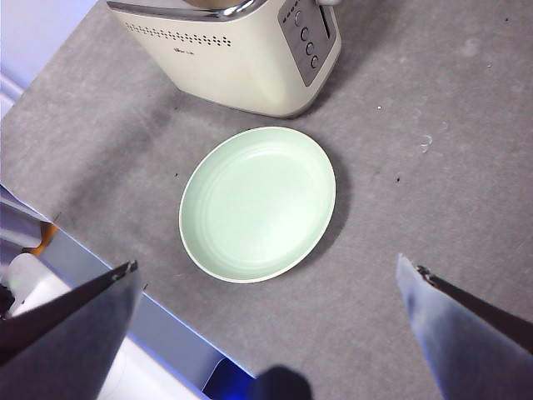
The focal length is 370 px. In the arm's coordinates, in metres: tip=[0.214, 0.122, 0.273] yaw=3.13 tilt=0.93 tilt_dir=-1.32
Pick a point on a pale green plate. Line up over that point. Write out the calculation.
Pale green plate: at (258, 200)
Going straight down, the gripper lands at: (359, 360)
Offset right in the image ≈ -0.102 m
Offset up in the image ≈ 0.181 m
Image right, in the arm's axes = (cos(yaw), sin(yaw)) = (cos(3.13), sin(3.13)) = (-1.000, 0.012)
Image up, in the arm's axes = (-sin(yaw), cos(yaw)) = (-0.012, -1.000)
Move = offset right × image right + offset up × image up = -0.102 × (-1.000, 0.012) + 0.181 × (-0.012, -1.000) = (0.100, -0.182) m
Goal = tip + move = (0.214, 0.122) + (0.100, -0.182) = (0.314, -0.060) m
Distance to move = √(0.100² + (-0.182)²) = 0.208 m
Already lined up (within 0.02 m)? 0.208 ≥ 0.02, so no
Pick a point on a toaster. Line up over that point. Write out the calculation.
Toaster: at (254, 56)
Going straight down, the gripper lands at: (359, 360)
Offset right in the image ≈ -0.062 m
Offset up in the image ≈ 0.274 m
Image right, in the arm's axes = (cos(yaw), sin(yaw)) = (cos(3.13), sin(3.13)) = (-1.000, 0.012)
Image up, in the arm's axes = (-sin(yaw), cos(yaw)) = (-0.012, -1.000)
Move = offset right × image right + offset up × image up = -0.062 × (-1.000, 0.012) + 0.274 × (-0.012, -1.000) = (0.059, -0.275) m
Goal = tip + move = (0.214, 0.122) + (0.059, -0.275) = (0.273, -0.153) m
Distance to move = √(0.059² + (-0.275)²) = 0.281 m
Already lined up (within 0.02 m)? 0.281 ≥ 0.02, so no
